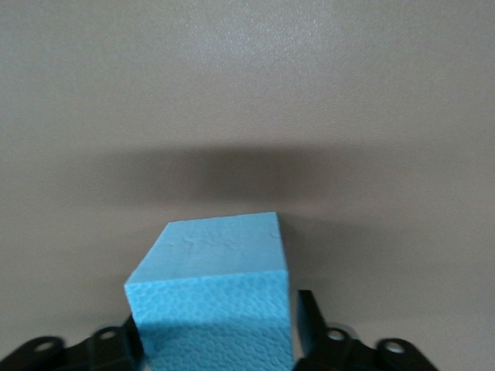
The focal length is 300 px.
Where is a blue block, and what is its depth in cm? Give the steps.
Location: (206, 293)
Endpoints: (128, 299), (287, 290)
Span in the image = √((287 - 128)² + (299 - 290)²) = 159 px
Actual span ≈ 5.7 cm
Depth = focal length × actual span / span in the image = 300 × 5.7 / 159 = 10.8 cm
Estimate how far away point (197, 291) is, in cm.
10.6
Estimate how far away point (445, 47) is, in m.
0.131
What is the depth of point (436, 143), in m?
0.145
